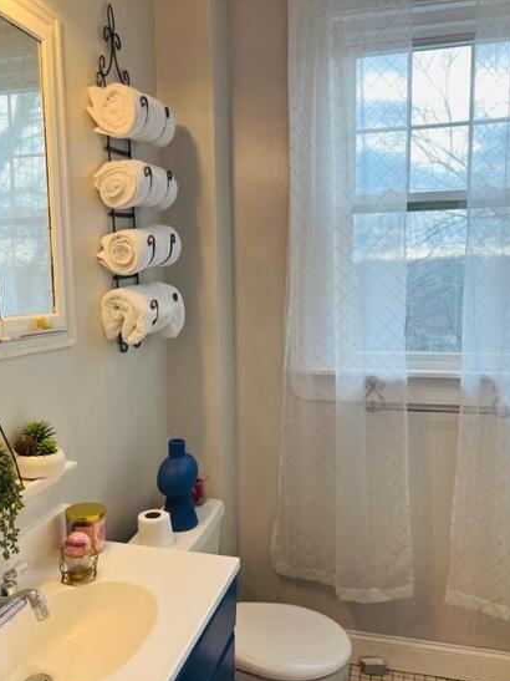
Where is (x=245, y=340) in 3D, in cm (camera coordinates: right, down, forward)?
(-4, 0, 218)

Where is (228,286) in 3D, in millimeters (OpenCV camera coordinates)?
(-98, -195, 2114)

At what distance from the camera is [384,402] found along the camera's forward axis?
79.4 inches

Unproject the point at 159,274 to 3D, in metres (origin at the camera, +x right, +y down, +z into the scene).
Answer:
(-0.33, -0.22, 1.98)

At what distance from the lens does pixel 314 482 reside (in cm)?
212

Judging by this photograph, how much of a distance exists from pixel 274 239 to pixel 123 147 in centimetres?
65

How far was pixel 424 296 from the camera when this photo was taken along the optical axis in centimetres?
201

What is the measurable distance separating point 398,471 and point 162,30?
5.55 ft

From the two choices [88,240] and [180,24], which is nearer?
[88,240]

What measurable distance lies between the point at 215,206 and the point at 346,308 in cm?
56

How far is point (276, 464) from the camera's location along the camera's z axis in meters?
2.20

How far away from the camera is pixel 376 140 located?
1945 millimetres

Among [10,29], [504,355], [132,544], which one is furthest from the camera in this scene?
[504,355]

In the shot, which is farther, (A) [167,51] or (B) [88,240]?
(A) [167,51]

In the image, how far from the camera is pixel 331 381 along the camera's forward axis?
2.07 meters

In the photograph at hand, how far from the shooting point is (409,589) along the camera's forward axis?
80.5 inches

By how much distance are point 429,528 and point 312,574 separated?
1.53ft

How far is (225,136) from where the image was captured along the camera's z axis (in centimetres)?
206

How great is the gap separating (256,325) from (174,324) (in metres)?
0.43

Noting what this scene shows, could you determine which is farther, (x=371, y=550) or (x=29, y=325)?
(x=371, y=550)

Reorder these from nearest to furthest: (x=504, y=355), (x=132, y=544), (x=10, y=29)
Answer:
1. (x=10, y=29)
2. (x=132, y=544)
3. (x=504, y=355)

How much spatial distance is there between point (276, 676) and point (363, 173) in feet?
5.11

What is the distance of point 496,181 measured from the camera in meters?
1.85
